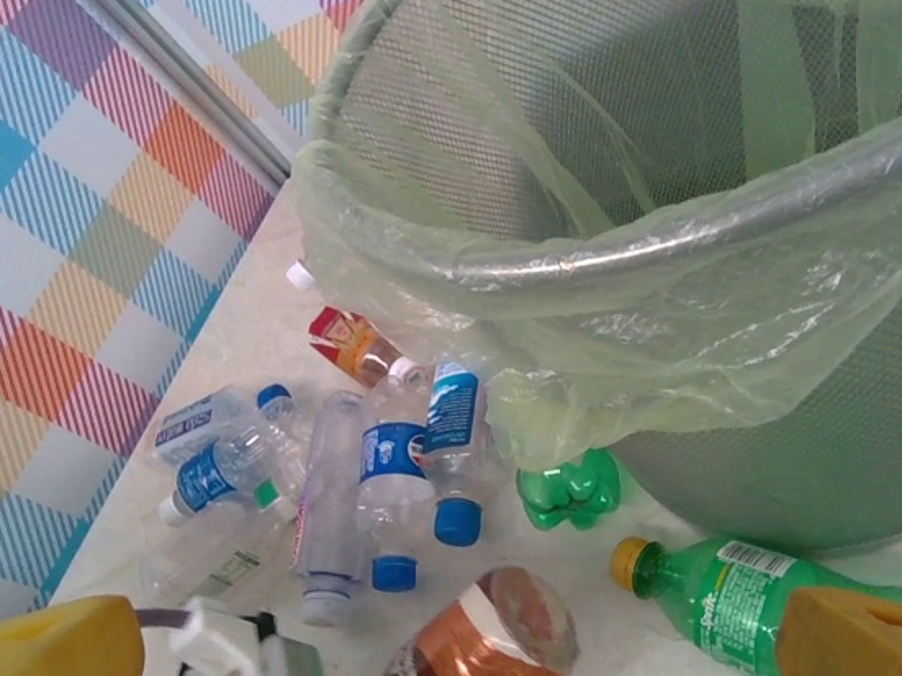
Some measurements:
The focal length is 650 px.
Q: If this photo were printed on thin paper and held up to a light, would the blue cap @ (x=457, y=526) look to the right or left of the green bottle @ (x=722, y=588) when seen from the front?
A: Left
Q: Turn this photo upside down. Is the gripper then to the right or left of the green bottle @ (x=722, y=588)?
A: Right
